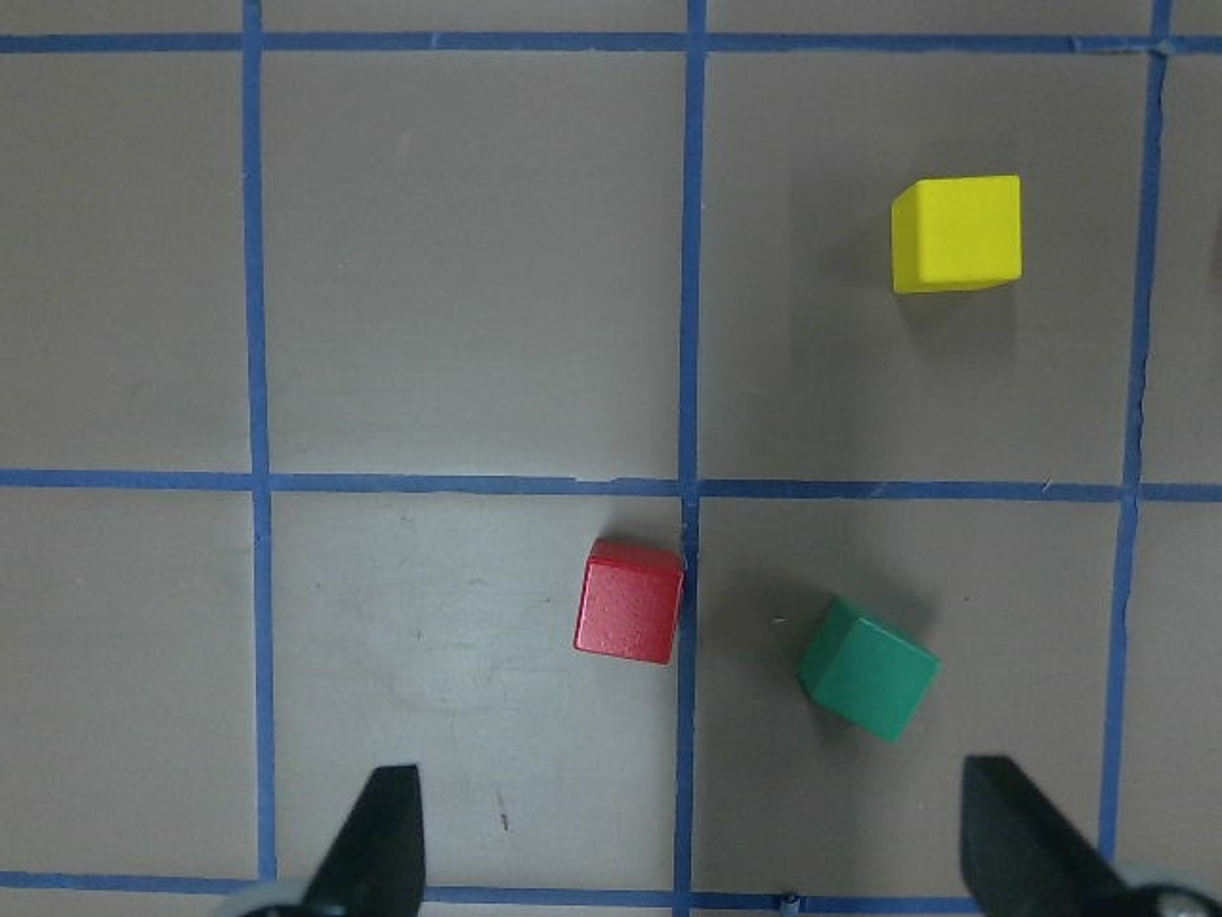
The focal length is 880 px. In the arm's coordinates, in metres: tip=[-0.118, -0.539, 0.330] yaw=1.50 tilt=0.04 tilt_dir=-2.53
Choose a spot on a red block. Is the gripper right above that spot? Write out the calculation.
Red block: pixel (634, 583)
Spot straight below the gripper: (655, 521)
Gap right in the picture ≈ -0.011 m
Gap up in the picture ≈ -0.025 m
Picture right, in the arm's axes = (cos(yaw), sin(yaw)) = (cos(1.50), sin(1.50)) = (0.071, 0.997)
Picture up, in the arm's axes = (-sin(yaw), cos(yaw)) = (-0.997, 0.071)
Move = gap right × picture right + gap up × picture up = -0.011 × (0.071, 0.997) + (-0.025) × (-0.997, 0.071) = (0.024, -0.013) m
Target = tip + move = (-0.118, -0.539) + (0.024, -0.013) = (-0.094, -0.552) m
Length of the move = √(0.024² + (-0.013)²) = 0.027 m
Lined up (within 0.02 m)? 0.027 ≥ 0.02, so no
